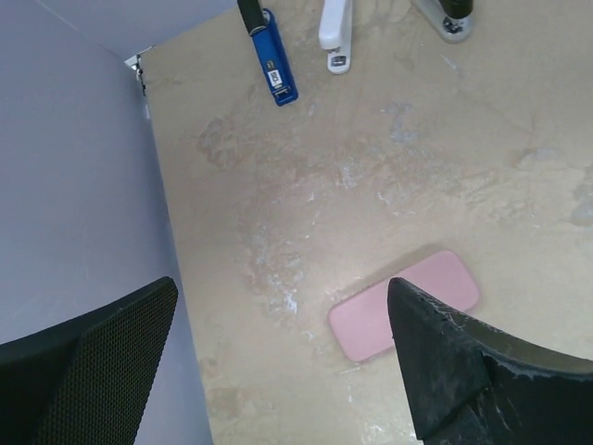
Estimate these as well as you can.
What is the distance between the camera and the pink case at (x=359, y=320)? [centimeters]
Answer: Around 43.7 cm
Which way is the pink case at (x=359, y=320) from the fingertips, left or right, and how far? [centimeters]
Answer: Right 7.9 cm
